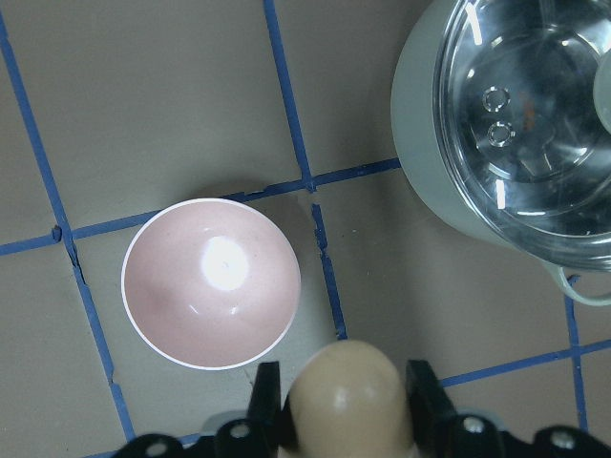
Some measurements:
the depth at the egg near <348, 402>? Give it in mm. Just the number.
136

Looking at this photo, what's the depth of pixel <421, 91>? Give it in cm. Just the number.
31.3

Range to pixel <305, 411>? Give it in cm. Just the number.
13.9

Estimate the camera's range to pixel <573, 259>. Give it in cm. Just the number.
31.2

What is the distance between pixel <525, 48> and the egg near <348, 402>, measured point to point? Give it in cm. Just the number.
35.4

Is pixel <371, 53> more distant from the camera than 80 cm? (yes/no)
No.

